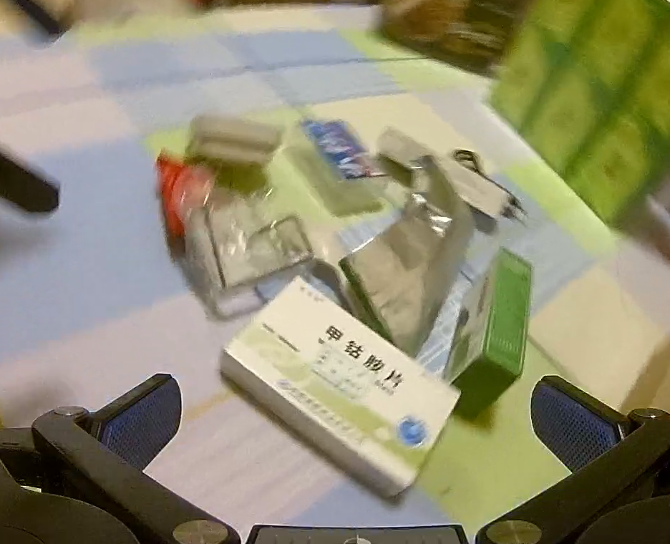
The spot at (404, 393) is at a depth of 0.276 meters.
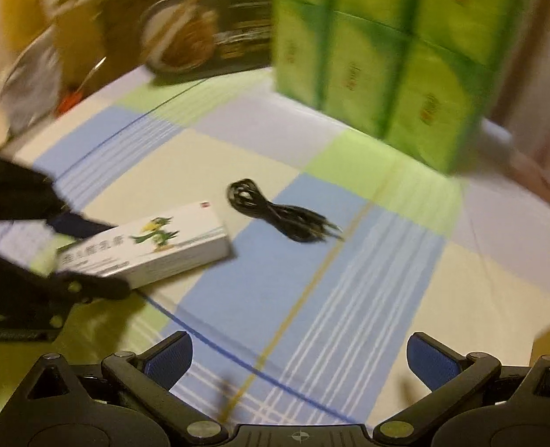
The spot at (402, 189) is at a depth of 0.291 meters.
